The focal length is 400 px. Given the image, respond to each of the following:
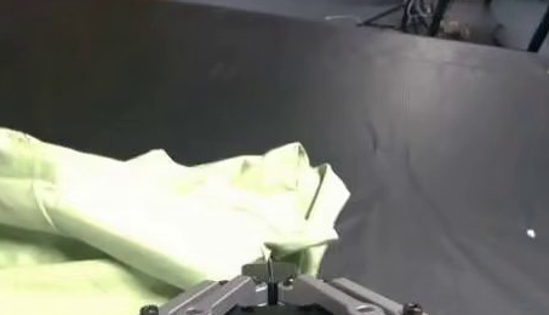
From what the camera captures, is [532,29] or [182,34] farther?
[532,29]

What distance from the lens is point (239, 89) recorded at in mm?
430

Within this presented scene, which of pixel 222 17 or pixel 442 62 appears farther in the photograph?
pixel 222 17

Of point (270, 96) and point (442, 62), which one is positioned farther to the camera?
point (442, 62)

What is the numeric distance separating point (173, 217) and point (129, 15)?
16.62 inches

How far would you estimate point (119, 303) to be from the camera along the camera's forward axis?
0.242 m

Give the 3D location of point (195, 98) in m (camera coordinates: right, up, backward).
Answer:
(-0.082, 0.061, -0.412)

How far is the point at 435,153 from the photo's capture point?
364mm

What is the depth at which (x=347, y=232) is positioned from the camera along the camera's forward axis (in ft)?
0.955

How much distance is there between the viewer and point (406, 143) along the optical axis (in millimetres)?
372

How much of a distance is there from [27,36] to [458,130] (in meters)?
0.526

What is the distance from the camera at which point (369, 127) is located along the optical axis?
38.7cm

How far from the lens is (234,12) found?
1.908ft

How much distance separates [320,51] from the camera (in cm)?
50.2

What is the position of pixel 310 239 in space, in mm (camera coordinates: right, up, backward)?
(23, -54, -263)

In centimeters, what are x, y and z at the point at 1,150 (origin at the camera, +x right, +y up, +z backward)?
(-19.9, 0.5, -27.6)

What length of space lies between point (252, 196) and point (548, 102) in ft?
1.146

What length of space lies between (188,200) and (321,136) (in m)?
0.157

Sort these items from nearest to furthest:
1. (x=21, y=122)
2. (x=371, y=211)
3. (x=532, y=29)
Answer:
(x=371, y=211)
(x=21, y=122)
(x=532, y=29)

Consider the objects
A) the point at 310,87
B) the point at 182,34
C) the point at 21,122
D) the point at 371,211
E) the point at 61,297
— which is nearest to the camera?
the point at 61,297

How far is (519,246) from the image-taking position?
291 mm

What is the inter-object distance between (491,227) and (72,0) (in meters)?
0.626

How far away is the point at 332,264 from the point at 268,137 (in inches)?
5.59
